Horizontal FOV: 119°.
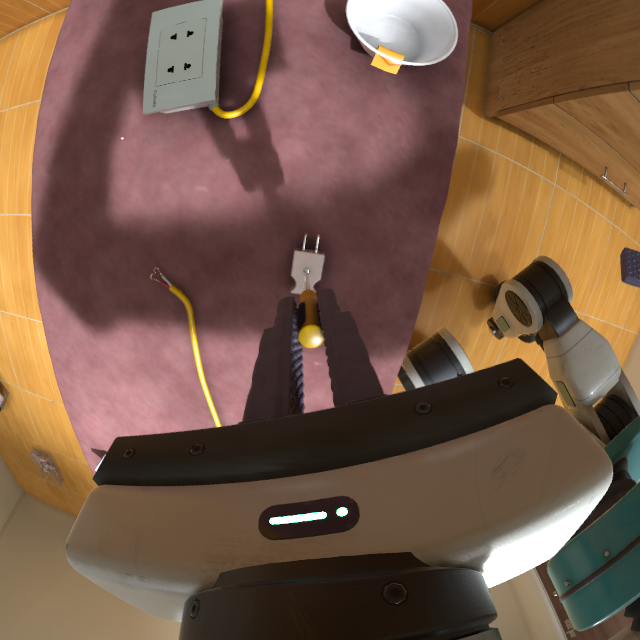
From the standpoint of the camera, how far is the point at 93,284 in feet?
1.00

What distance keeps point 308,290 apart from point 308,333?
0.06 metres

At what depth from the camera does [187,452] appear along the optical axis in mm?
71

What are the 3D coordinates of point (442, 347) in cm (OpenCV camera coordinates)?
(21.7, 4.9, 51.8)

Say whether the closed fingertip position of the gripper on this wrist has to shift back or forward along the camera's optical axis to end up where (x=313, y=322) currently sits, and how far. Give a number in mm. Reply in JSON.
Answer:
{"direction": "back", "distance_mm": 36}

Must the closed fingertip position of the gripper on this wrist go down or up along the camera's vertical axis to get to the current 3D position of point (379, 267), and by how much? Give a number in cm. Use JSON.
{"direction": "up", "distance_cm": 4.8}

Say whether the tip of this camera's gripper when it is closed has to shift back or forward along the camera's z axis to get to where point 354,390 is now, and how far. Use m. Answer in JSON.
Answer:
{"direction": "back", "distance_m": 0.109}

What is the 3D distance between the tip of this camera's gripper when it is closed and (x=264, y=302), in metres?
0.13

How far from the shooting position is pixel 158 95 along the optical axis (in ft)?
0.66

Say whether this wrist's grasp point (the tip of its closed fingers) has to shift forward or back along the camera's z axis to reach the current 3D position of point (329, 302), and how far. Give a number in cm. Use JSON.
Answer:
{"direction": "back", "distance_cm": 3.1}

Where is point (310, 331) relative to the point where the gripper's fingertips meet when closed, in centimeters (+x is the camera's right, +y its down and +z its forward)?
(0.2, 1.4, -3.8)

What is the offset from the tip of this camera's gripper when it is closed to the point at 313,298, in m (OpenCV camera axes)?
(0.003, -0.007, 0.003)

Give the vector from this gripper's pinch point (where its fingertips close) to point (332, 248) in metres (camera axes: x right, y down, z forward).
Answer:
(0.020, -0.066, 0.101)

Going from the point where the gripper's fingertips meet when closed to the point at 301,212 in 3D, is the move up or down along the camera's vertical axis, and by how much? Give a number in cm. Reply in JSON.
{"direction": "up", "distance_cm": 9.9}

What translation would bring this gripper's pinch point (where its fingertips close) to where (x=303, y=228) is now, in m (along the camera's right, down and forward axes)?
(-0.009, -0.084, 0.092)

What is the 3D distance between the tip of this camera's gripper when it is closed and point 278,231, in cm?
12.7

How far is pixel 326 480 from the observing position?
2.23 inches

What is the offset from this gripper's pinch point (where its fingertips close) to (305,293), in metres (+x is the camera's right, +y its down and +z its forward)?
(-0.003, -0.012, 0.016)
